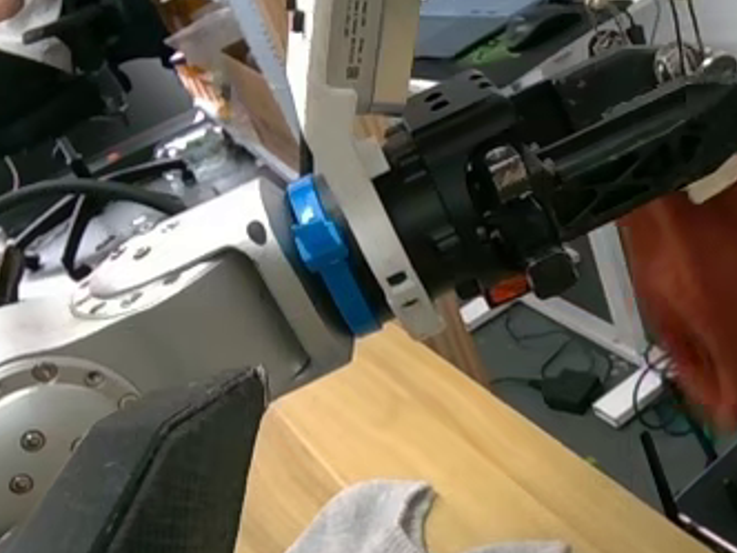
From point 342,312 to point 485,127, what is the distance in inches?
2.65

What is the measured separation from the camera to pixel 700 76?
0.797ft

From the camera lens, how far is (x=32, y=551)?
69 mm

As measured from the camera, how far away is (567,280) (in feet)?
0.824

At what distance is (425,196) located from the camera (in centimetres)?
24.2

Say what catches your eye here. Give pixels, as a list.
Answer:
- hanging rust red sock [713,287]

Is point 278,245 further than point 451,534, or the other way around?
point 451,534

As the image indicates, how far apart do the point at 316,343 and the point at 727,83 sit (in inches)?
5.53

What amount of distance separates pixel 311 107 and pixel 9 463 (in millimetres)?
120

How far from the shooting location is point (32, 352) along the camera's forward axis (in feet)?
0.766

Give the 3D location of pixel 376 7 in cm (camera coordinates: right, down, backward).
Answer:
(0.2, -6.7, -22.0)

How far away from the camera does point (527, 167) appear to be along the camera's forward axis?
0.236 metres

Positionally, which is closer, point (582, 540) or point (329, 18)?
point (329, 18)

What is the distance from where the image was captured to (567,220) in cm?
24.3

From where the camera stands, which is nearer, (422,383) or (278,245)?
(278,245)

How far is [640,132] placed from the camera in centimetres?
23.6

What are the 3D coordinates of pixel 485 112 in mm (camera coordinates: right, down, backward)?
(33, -46, -241)

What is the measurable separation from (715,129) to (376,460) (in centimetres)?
30.7
